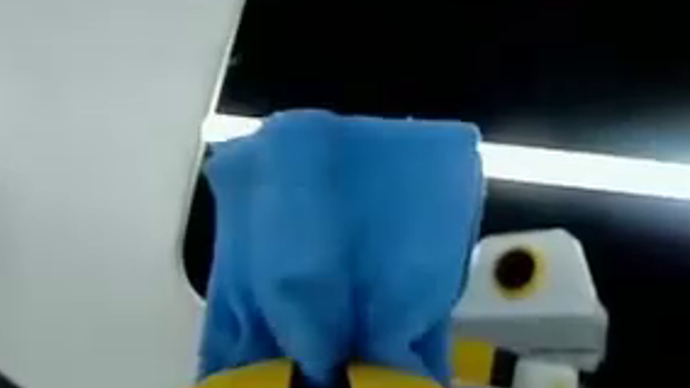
<question>what sideways direction should the bright strip near column 518, row 164 move in to be centred in the image horizontally?
a. left
b. right</question>
<answer>a.</answer>
<question>Would the robot find the blue cleaning cloth near column 345, row 213 too wide for its fingers, which open to 4.6 cm?
a. No
b. Yes</question>
<answer>b.</answer>
<question>To bring the blue cleaning cloth near column 345, row 213 to the bright strip near column 518, row 164, should the robot move it toward the left or the right side of the image?
a. left
b. right</question>
<answer>b.</answer>
